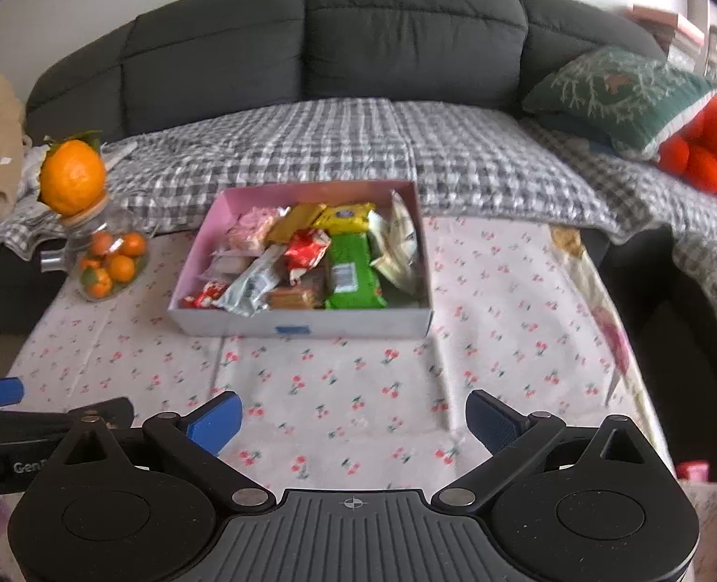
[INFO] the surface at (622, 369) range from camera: 0.279 m
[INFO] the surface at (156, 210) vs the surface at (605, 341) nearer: the surface at (605, 341)
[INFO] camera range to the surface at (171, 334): 0.350 m
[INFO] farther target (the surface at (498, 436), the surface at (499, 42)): the surface at (499, 42)
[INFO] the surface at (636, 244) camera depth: 0.445 m
